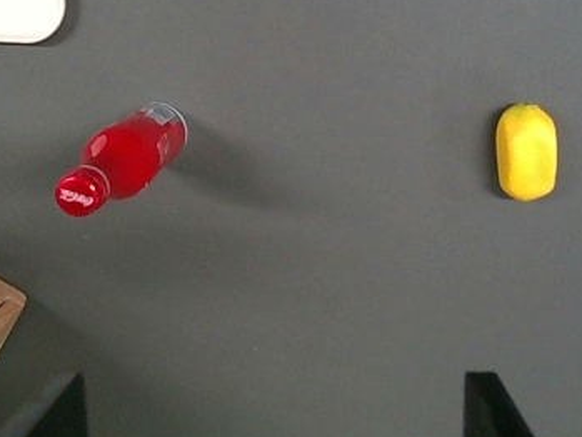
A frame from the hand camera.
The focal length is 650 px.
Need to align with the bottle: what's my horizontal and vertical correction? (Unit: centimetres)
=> 11.5cm to the left; 2.3cm up.
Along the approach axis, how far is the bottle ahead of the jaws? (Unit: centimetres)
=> About 28.9cm.
